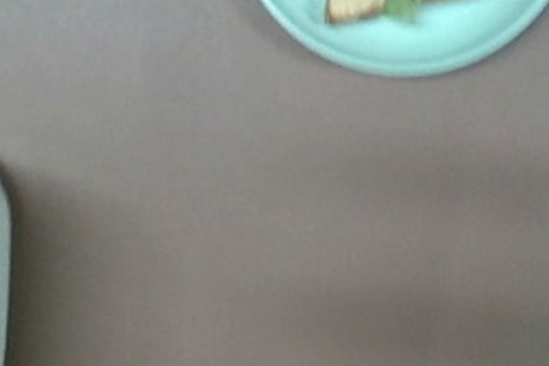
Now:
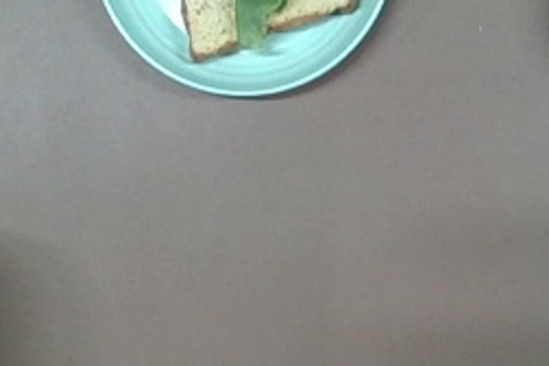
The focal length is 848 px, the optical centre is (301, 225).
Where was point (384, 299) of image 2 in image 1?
[498, 314]
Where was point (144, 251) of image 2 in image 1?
[240, 229]
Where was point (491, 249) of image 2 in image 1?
out of view
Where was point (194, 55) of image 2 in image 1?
[329, 17]
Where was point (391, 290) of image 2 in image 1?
[507, 306]
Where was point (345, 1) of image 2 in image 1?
out of view
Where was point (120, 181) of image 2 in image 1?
[223, 148]
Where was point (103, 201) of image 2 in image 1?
[200, 168]
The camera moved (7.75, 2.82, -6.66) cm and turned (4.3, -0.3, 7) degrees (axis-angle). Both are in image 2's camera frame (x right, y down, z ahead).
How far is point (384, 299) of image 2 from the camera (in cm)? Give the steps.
In image 1: (498, 314)
Lens distortion: small
With the camera's turn undone = (498, 314) rotated by (-4.3, 0.3, -7) degrees = (518, 354)
Shift in x = 518 - 384 = 134 px
Pixels from centre = 518 - 301 = 217 px
Depth = (focal length * move right - pixels from centre * move ahead) / shift = (848 * 7.75 - 217 * (-6.66)) / 134 = (6572 - (-1445.22)) / 134 = 8017.22 / 134 = 59.8 cm
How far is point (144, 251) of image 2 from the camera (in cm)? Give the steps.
In image 1: (240, 229)
Lens distortion: small
With the camera's turn undone = (240, 229) rotated by (-4.3, 0.3, -7) degrees = (249, 300)
Shift in x = 249 - 144 = 105 px
Pixels from centre = 249 - 301 = -52 px
Depth = (focal length * move right - pixels from centre * move ahead) / shift = (848 * 7.75 - (-52) * (-6.66)) / 105 = (6572 - 346.32) / 105 = 6225.68 / 105 = 59.3 cm
